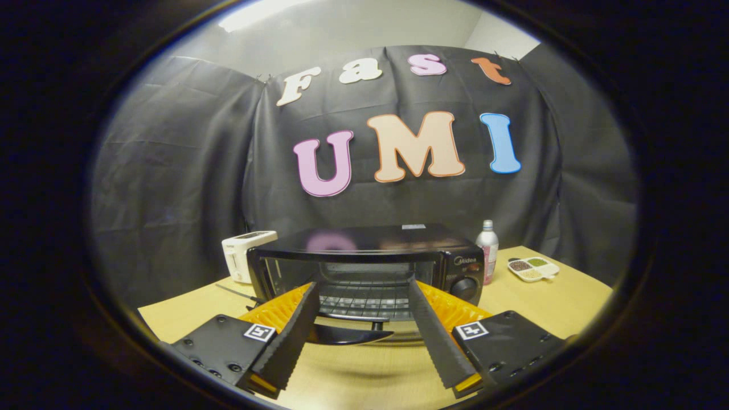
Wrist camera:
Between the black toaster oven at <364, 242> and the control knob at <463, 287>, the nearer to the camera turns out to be the control knob.
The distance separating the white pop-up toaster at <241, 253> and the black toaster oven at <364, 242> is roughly 41.7 centimetres.
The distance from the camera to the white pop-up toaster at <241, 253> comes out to 44.5 centimetres.
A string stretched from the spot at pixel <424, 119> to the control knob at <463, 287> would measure 66.7 centimetres.
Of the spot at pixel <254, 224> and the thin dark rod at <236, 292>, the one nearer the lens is the thin dark rod at <236, 292>.
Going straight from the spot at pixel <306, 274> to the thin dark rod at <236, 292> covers 31.2 centimetres.
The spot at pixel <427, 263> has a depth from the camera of 21.8 centimetres.
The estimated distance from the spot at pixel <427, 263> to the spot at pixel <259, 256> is 23.8 centimetres.
